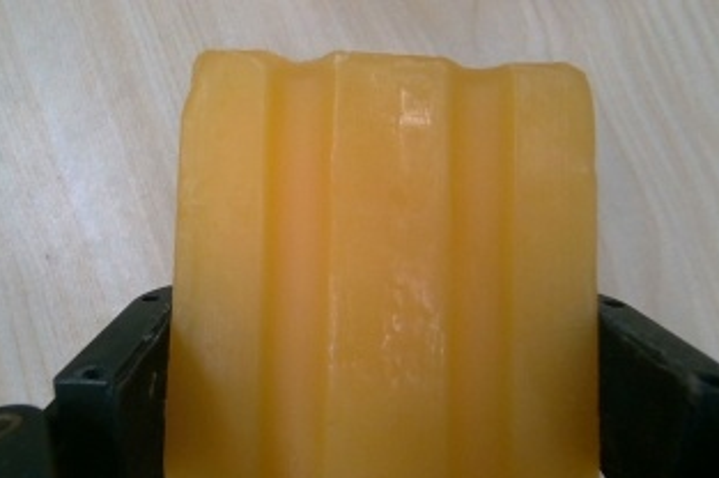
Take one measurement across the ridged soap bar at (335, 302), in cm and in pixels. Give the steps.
True span ~ 6.0 cm
Edges: (175, 302), (596, 302)
Span in pixels = 596 - 175 = 421 px
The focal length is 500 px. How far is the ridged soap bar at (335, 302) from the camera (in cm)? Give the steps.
Depth = focal length * true span / span in pixels = 500 * 6.0 / 421 = 7.1 cm
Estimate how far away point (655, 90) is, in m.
0.157
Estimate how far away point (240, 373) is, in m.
0.071
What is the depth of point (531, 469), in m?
0.067
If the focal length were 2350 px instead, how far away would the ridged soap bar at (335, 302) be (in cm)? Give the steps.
Depth = focal length * true span / span in pixels = 2350 * 6.0 / 421 = 33.5 cm
